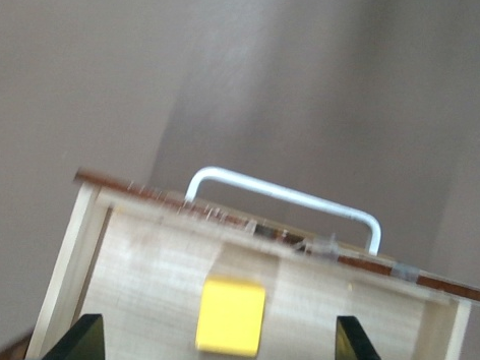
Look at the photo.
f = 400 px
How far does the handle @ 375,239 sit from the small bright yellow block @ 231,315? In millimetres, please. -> 144 millimetres
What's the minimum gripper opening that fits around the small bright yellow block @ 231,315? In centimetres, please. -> 5.0 centimetres
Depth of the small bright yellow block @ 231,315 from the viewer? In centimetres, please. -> 32.0 centimetres
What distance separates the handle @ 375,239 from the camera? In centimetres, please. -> 35.3 centimetres
